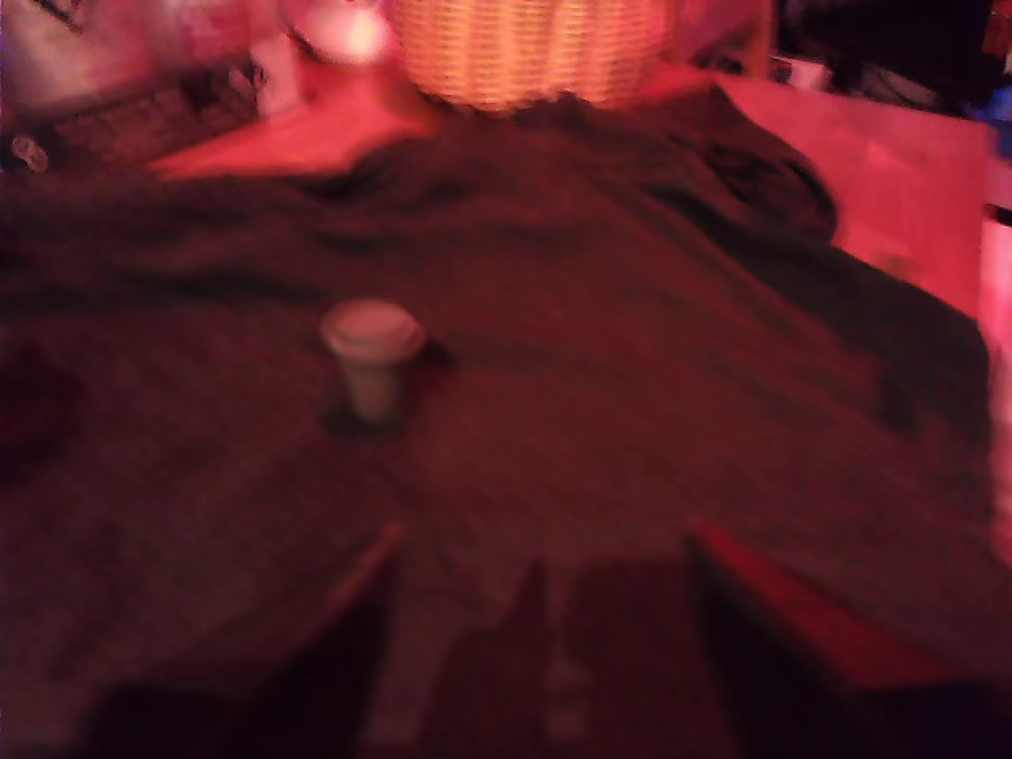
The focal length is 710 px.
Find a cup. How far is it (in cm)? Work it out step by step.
Position in the image: (373, 336)
Edges: (360, 300), (401, 402)
Apparent size = sqrt((401 - 360)**2 + (402 - 300)**2) = 110 px
True size ~ 4.4 cm
Distance from the camera = focal length * true size / apparent size = 710 * 4.4 / 110 = 28.4 cm
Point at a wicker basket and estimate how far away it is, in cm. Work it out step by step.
Position in the image: (500, 56)
Edges: (404, 56), (657, 56)
Apparent size = 657 - 404 = 253 px
True size ~ 20.4 cm
Distance from the camera = focal length * true size / apparent size = 710 * 20.4 / 253 = 57.2 cm
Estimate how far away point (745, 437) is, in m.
0.295
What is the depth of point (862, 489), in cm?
27.6
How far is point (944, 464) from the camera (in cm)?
28.8
